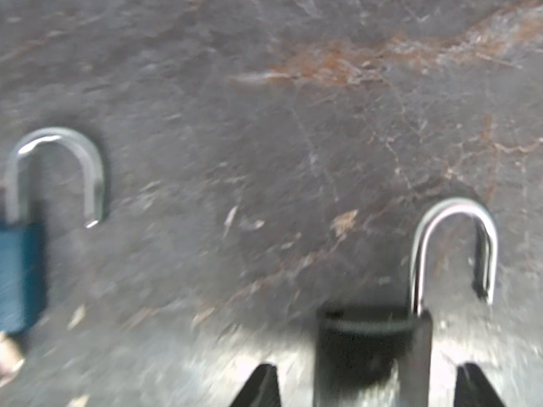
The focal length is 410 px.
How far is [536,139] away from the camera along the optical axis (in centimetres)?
10.1

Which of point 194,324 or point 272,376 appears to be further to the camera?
point 194,324

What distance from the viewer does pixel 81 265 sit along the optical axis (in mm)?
127

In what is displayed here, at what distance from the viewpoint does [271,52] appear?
0.352 feet

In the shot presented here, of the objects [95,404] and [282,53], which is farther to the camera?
[95,404]

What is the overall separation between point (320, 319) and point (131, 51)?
0.08 meters

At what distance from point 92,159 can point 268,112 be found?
1.85 inches

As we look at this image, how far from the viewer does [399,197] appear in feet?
0.36

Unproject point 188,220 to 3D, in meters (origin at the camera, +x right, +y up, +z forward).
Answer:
(-0.021, -0.004, 0.120)

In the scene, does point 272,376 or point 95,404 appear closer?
point 272,376

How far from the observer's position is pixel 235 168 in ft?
0.38

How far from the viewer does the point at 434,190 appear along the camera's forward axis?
0.11 meters

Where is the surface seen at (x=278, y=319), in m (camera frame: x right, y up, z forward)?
(0.003, -0.030, 0.123)

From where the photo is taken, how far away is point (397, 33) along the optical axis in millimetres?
101

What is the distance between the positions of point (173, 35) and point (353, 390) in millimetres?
100

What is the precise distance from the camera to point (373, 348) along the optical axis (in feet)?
0.36

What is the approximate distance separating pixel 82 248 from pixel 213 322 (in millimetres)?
40

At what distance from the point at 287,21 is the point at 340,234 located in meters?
0.06

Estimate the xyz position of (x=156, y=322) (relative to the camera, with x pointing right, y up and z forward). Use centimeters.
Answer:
(-3.0, -3.0, 12.8)

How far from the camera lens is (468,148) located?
0.10m

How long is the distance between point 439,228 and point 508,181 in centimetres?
2.3
